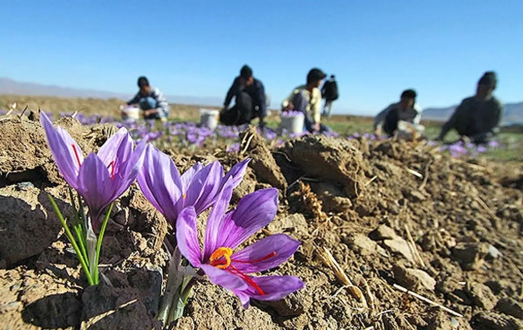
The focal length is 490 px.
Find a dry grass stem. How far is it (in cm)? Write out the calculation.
Location: (426, 300)
Endpoints: (392, 284), (462, 317)
Size in pixels = sqrt((462 - 392)^2 + (317 - 284)^2) = 77 px
True size: about 5.1 cm
Depth = focal length * true size / size in pixels = 490 * 5.1 / 77 = 32.5 cm
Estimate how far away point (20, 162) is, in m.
0.264
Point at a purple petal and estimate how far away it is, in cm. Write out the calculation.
Location: (217, 221)
Endpoints: (205, 261), (230, 178)
Size in pixels = sqrt((230 - 205)^2 + (261 - 178)^2) = 87 px
True size: about 3.9 cm
Depth = focal length * true size / size in pixels = 490 * 3.9 / 87 = 22.0 cm
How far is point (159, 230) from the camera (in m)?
0.273
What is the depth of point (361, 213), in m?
0.402
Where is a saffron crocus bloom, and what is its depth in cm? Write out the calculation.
Location: (232, 238)
Endpoints: (188, 207), (295, 290)
Size in pixels = sqrt((295 - 188)^2 + (290 - 207)^2) = 135 px
True size: about 6.1 cm
Depth = focal length * true size / size in pixels = 490 * 6.1 / 135 = 22.1 cm
